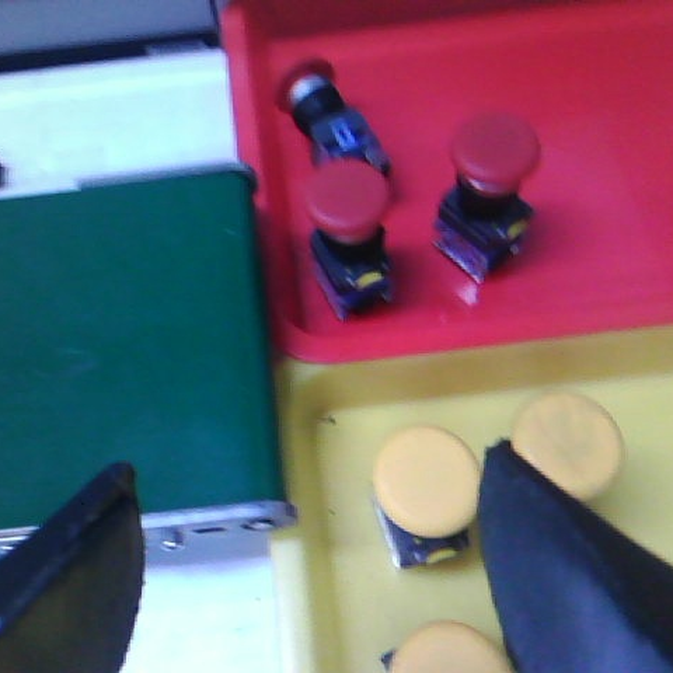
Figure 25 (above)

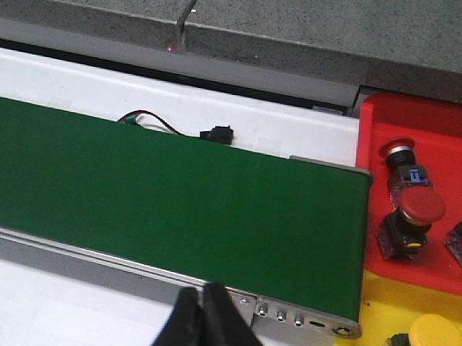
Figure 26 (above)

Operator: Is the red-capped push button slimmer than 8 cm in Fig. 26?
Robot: Yes.
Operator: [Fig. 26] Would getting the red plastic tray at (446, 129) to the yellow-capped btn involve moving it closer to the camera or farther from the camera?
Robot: closer
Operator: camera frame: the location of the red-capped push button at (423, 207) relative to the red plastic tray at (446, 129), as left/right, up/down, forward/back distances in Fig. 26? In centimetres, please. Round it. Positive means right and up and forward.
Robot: -10, -9, -14
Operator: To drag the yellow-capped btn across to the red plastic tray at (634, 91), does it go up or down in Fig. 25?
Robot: up
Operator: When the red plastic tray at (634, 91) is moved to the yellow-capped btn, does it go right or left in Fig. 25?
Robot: left
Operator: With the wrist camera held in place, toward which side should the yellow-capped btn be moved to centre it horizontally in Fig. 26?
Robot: left
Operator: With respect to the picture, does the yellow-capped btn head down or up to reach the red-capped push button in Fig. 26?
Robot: up
